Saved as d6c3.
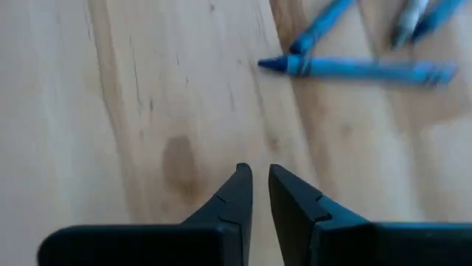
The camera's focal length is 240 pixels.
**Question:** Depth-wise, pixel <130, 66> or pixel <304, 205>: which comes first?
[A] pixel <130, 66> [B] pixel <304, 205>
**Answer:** B

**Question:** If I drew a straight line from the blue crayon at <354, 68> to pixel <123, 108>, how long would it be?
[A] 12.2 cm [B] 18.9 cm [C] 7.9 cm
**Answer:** A

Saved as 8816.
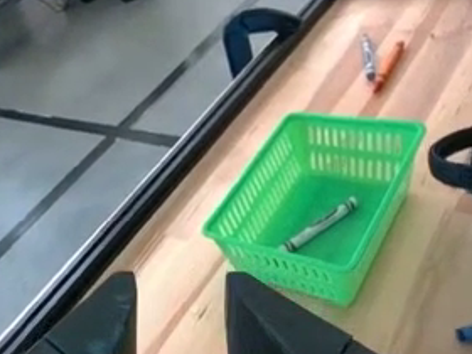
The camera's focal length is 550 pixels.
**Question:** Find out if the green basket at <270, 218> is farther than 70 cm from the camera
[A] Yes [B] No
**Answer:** B

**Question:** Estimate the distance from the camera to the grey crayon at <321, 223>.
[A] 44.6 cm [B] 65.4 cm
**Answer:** A

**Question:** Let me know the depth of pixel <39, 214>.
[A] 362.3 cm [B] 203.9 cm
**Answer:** B

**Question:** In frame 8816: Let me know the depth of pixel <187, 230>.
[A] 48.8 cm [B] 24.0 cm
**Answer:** A

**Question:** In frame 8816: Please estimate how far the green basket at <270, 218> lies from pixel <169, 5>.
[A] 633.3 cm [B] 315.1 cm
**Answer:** B

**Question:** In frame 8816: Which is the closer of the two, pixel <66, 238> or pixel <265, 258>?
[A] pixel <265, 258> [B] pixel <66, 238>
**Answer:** A

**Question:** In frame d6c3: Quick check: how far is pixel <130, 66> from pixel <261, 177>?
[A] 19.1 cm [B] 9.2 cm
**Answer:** B

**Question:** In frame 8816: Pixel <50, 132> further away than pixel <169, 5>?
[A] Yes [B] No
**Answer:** B

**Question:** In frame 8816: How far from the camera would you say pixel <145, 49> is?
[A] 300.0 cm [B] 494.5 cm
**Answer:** A

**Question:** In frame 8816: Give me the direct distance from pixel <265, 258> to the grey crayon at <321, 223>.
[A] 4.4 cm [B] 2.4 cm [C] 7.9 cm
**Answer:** C

